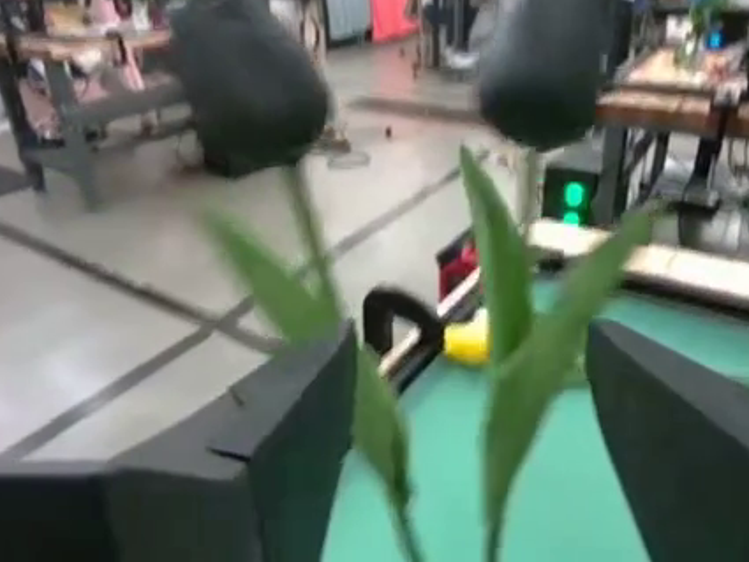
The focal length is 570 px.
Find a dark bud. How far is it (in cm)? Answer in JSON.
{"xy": [256, 92], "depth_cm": 13.2}
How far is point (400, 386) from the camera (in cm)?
48.2
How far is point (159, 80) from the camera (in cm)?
318.6
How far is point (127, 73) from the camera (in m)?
2.982
